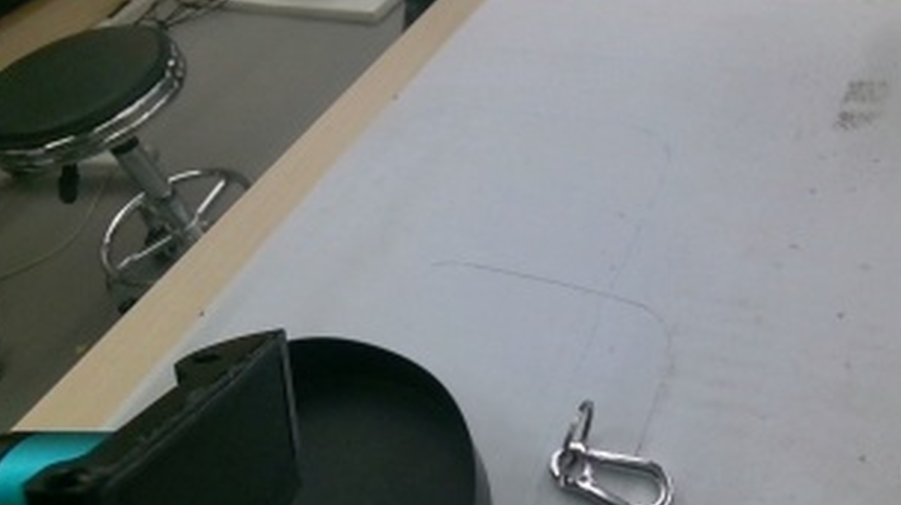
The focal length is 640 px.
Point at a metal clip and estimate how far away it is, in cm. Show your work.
Position in the image: (574, 462)
Opposite edges: (566, 439), (673, 495)
Apparent size = sqrt((673 - 566)**2 + (495 - 439)**2) = 121 px
True size ~ 4.6 cm
Depth = focal length * true size / apparent size = 640 * 4.6 / 121 = 24.3 cm
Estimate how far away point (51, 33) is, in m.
2.093
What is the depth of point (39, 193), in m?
1.592
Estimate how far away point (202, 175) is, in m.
1.329
